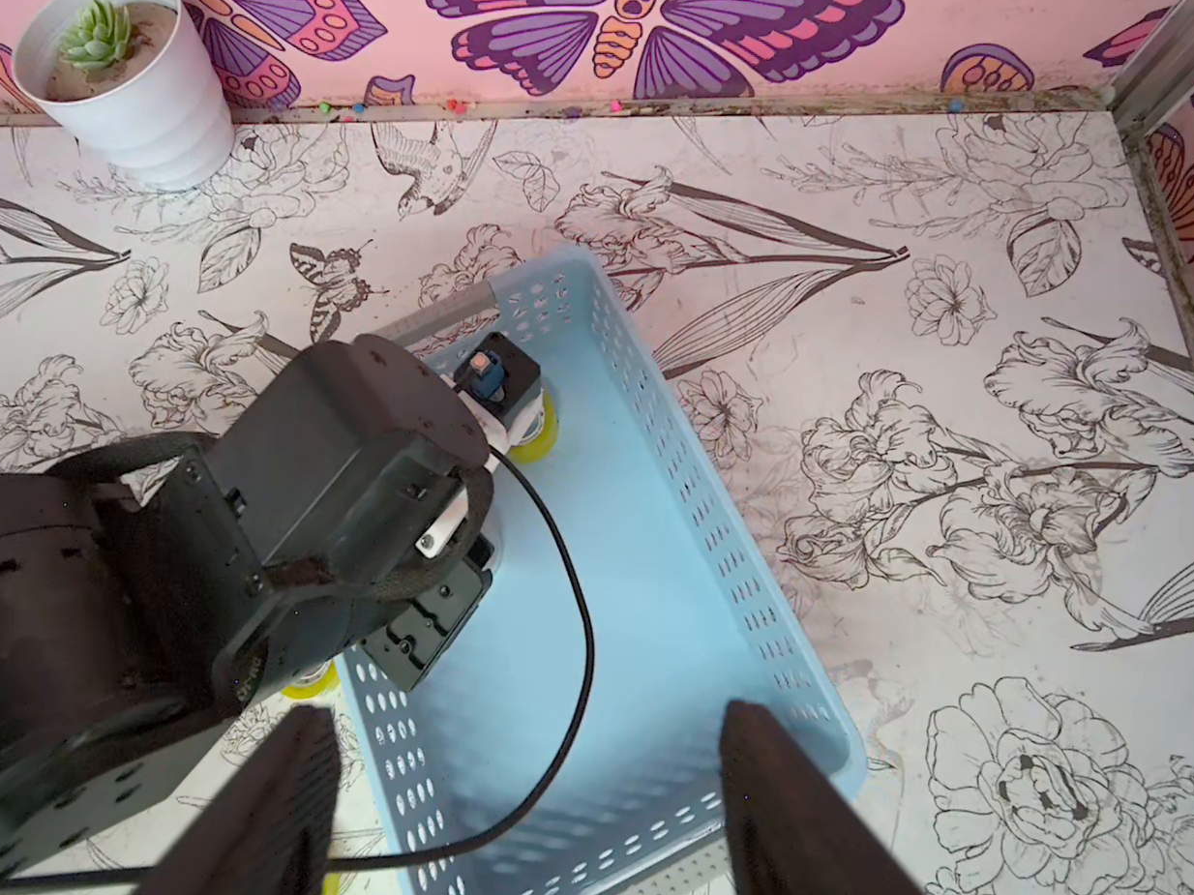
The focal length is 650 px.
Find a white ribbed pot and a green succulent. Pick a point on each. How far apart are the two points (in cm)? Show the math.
White ribbed pot: at (158, 125), depth ≈ 49.0 cm
Green succulent: at (93, 44), depth ≈ 48.6 cm
Gap across the image ≈ 7.2 cm
Depth gap = 49.0 - 48.6 = 0.4 cm
Distance = √(gap across the image² + depth gap²) = √(7.2² + 0.4²) = 7.2 cm
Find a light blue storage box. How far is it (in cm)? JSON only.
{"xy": [700, 641], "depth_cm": 38.5}
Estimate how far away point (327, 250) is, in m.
0.525
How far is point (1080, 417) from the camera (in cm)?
41.0
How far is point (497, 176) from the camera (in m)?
0.533
